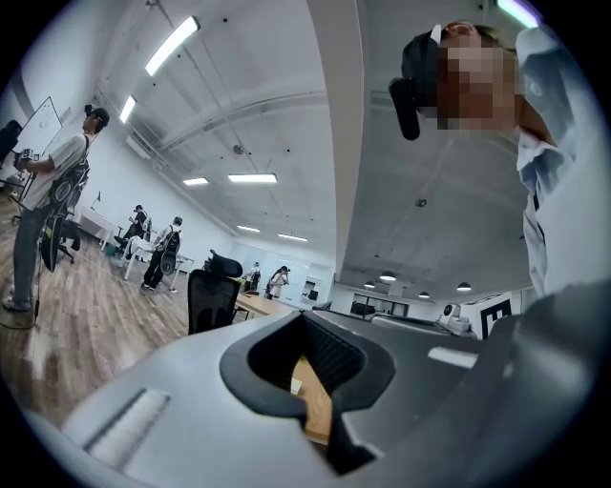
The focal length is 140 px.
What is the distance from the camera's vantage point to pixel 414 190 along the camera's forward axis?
254.7cm

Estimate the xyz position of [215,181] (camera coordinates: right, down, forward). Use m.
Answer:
(-3.034, -2.058, 4.445)

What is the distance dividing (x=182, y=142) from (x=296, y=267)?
5702 millimetres

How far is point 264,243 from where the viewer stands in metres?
6.408

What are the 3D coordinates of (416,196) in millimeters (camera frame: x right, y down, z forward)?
(2587, -967, 2659)

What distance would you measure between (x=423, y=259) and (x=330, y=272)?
12.282ft

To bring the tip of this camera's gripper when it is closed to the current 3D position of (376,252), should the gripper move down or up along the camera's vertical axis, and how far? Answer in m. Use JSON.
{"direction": "down", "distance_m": 0.436}

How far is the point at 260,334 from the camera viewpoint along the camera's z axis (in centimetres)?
6.7

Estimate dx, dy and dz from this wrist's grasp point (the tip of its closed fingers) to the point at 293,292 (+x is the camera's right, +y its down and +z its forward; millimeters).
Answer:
(-321, 2044, 5429)

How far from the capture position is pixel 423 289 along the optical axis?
514.7 cm

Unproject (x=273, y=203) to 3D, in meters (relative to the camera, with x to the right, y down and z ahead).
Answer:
(-0.999, -1.305, 5.029)

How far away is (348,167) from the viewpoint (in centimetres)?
112.4

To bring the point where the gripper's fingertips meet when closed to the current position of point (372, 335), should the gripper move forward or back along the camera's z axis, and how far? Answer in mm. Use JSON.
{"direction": "back", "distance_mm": 48}

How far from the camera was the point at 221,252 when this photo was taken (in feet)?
19.151

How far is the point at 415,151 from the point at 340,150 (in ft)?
6.729

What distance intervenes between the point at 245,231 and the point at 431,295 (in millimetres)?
9091

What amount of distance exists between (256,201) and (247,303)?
14.000 feet

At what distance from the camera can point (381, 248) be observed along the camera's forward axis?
4980mm

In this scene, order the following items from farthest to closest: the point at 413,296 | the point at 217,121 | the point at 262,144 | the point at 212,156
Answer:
the point at 413,296, the point at 212,156, the point at 262,144, the point at 217,121

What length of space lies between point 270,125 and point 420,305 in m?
8.391

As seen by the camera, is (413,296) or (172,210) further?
(413,296)

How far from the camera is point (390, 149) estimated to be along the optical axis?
6.664 feet

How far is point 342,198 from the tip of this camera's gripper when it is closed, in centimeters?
158.8

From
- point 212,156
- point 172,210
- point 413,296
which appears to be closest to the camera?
point 212,156

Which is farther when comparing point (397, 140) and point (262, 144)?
point (262, 144)

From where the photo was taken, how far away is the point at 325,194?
155.41 inches

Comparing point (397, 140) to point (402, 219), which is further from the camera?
point (402, 219)
